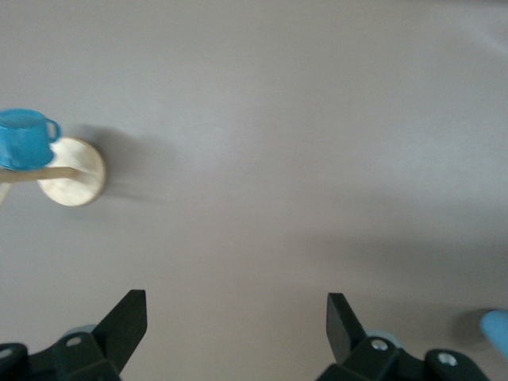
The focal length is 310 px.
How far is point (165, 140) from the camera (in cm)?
57.1
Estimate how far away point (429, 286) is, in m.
0.564
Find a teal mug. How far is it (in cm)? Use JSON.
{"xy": [24, 136], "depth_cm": 42.7}
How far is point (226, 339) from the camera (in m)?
0.606
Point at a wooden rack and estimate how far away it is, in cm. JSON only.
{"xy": [73, 171], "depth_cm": 57.2}
